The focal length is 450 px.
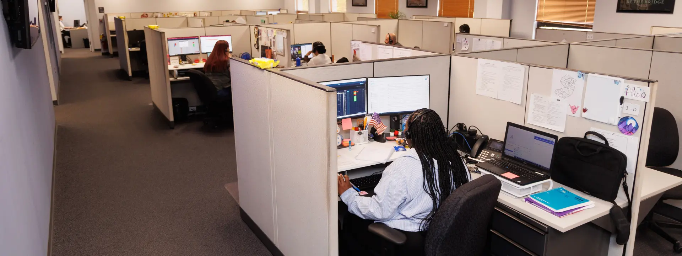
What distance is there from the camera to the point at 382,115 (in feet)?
9.43

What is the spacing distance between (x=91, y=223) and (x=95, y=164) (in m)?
1.28

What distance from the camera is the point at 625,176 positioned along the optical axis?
6.47 feet

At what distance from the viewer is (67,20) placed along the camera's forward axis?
14617 mm

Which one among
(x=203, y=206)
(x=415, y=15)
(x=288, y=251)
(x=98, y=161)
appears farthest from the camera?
(x=415, y=15)

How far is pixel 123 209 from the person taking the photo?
325cm

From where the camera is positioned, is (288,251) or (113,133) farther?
(113,133)

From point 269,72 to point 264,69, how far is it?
0.06 meters

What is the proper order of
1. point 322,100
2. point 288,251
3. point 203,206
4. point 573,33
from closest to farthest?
1. point 322,100
2. point 288,251
3. point 203,206
4. point 573,33

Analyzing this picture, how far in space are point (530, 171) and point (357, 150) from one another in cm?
94

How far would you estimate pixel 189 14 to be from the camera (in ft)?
42.2

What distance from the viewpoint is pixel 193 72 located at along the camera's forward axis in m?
4.94

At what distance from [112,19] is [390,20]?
8525mm

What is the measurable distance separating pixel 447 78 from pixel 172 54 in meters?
4.32

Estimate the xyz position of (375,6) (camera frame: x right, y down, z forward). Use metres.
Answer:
(0.88, -3.04, 11.30)

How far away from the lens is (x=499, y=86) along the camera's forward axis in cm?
255

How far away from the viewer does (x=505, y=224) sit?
2.12 meters

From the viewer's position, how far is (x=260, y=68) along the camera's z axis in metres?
2.38

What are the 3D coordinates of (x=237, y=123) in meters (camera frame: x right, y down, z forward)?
(-0.65, -0.03, 2.85)

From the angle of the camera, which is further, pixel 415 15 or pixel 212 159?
pixel 415 15

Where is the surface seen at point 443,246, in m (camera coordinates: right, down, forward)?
(0.40, 0.46, 1.75)

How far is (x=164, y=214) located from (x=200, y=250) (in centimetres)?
62

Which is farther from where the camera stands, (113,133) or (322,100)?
(113,133)
